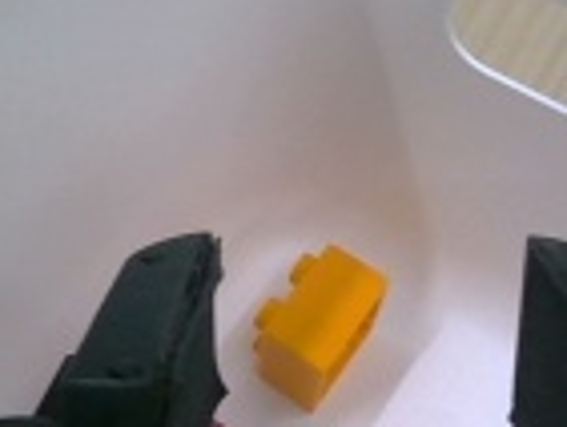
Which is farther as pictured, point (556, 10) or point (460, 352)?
point (556, 10)

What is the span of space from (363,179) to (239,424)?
75 mm

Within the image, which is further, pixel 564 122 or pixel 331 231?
pixel 331 231

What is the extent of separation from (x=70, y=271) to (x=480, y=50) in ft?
0.62

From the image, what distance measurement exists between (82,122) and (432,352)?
0.418 feet

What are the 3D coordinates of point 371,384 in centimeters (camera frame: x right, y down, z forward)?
(2.5, 4.8, 24.3)

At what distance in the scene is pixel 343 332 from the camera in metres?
0.22

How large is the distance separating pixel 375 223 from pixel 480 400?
58mm

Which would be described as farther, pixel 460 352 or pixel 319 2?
pixel 460 352

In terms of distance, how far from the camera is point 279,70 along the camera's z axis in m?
0.21

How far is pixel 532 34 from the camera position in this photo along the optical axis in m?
0.32

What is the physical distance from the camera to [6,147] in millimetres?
152

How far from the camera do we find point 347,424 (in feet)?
0.78

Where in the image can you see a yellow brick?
[319, 324]

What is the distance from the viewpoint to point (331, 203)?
0.825 feet

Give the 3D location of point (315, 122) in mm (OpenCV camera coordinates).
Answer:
(8, -23, 227)

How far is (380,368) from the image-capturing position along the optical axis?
24.6 cm

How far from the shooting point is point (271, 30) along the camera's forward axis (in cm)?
19.9
